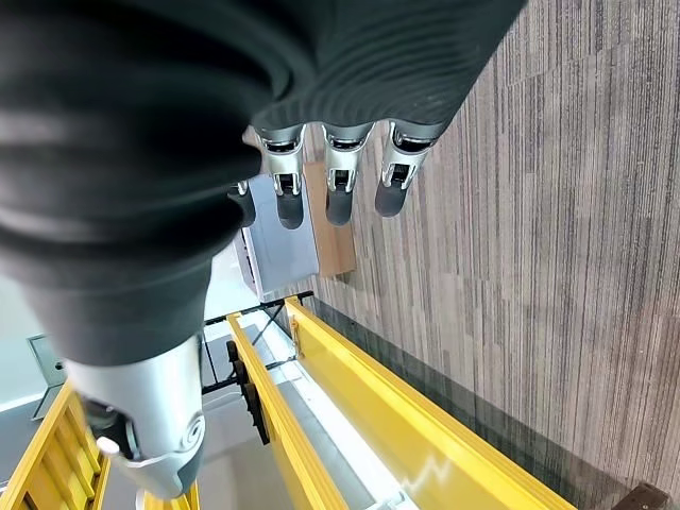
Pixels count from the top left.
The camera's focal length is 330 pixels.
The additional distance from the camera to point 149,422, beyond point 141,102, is 49 millimetres.
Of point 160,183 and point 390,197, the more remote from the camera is point 390,197.
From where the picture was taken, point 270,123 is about 111 millimetres away.
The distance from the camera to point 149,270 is 73 millimetres.
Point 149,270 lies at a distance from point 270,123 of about 65 millimetres.
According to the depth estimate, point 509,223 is 654 millimetres from the camera.
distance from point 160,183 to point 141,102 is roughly 14 millimetres
